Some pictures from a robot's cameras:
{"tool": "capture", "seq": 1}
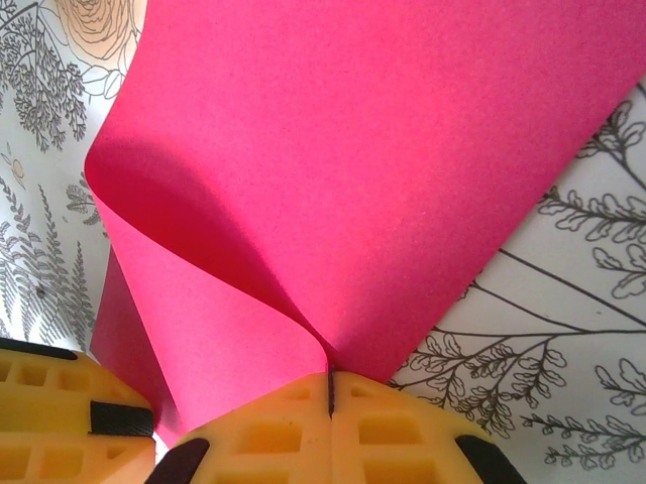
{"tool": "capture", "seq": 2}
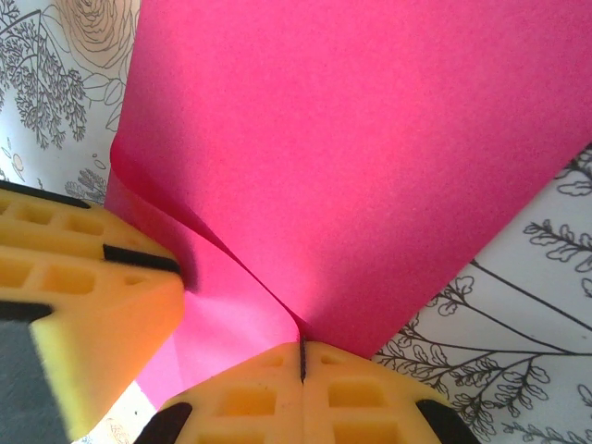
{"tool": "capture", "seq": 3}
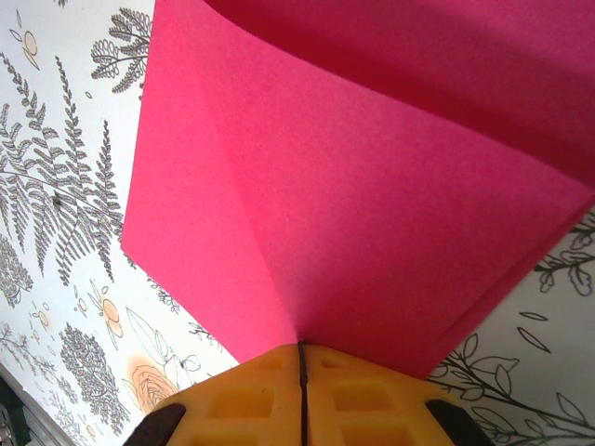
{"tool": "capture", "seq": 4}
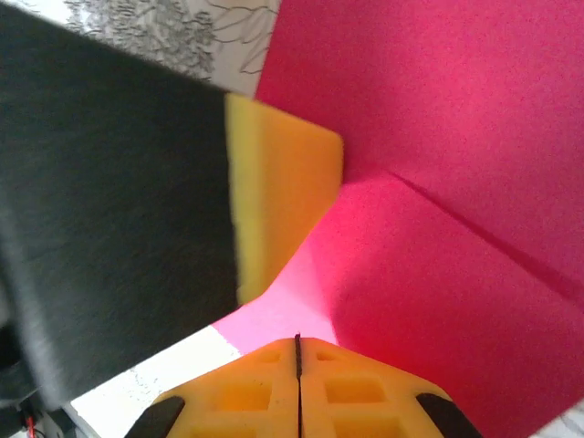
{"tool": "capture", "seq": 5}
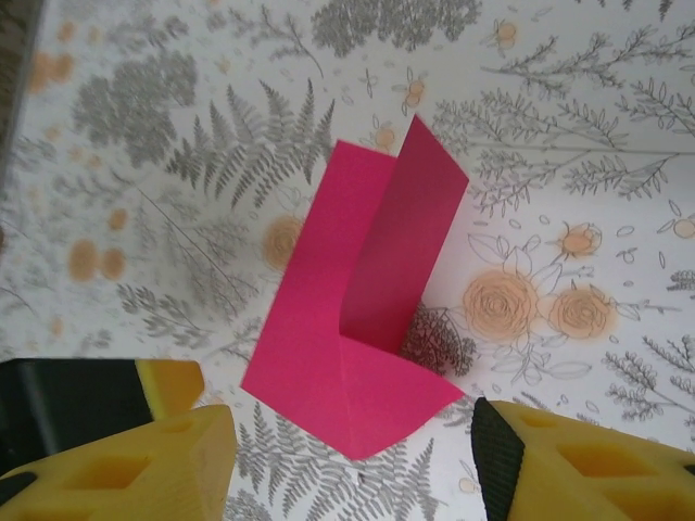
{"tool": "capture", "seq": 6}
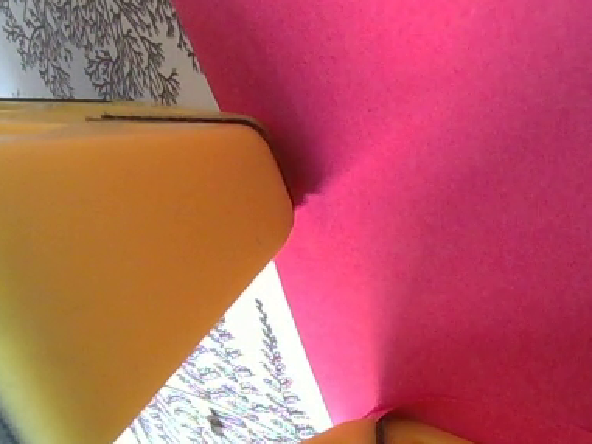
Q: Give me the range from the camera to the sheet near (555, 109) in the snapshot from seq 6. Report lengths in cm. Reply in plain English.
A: 5.0 cm, roughly.
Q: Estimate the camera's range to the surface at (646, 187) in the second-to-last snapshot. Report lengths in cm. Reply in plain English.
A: Approximately 21.9 cm.
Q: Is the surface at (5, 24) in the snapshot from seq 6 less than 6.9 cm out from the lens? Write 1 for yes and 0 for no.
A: 0
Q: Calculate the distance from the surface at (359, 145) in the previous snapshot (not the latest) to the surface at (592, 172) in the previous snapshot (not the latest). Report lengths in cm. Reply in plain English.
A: I'd say 14.1 cm.
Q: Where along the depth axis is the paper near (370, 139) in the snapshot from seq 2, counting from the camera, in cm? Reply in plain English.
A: 6.8 cm from the camera.
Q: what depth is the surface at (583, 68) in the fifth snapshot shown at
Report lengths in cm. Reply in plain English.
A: 23.6 cm, roughly.
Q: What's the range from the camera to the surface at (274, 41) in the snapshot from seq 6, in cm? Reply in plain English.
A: I'd estimate 7.4 cm.
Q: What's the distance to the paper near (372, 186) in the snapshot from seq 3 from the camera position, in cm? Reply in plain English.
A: Estimated at 6.6 cm.
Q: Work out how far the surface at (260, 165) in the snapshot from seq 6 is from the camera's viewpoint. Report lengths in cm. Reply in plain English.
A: That's 7.3 cm.
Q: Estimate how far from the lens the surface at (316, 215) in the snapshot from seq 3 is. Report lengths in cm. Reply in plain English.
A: Looks like 7.5 cm.
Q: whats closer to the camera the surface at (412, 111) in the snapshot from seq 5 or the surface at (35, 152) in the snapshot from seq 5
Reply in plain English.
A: I'd say the surface at (412, 111) in the snapshot from seq 5.
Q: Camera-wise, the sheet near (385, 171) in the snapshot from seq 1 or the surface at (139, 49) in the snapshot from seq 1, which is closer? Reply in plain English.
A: The sheet near (385, 171) in the snapshot from seq 1 is closer to the camera.
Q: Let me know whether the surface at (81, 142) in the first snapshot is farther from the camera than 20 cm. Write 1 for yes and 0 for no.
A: 0
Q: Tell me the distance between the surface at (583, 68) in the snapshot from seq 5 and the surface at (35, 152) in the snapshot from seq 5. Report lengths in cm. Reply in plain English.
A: I'd say 49.2 cm.
